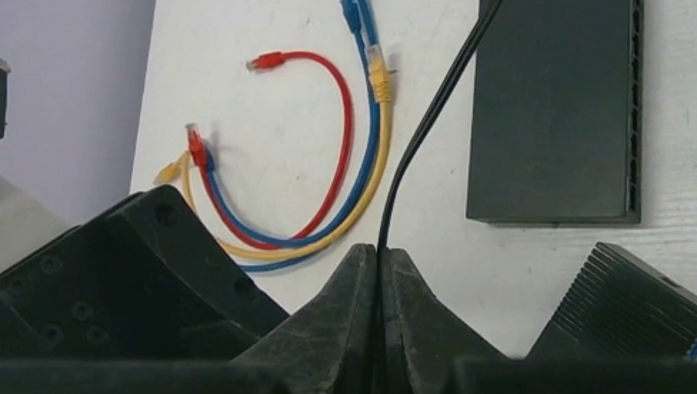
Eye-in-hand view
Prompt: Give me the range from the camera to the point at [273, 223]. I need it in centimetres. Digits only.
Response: 54.9

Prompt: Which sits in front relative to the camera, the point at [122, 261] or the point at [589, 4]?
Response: point at [122, 261]

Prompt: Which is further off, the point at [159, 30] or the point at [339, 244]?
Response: point at [159, 30]

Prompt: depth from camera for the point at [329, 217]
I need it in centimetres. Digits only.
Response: 50.3

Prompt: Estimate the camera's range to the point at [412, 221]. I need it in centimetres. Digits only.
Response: 44.2

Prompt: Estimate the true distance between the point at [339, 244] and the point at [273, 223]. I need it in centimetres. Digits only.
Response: 8.5

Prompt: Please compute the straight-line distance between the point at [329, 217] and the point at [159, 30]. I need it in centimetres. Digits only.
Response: 39.8

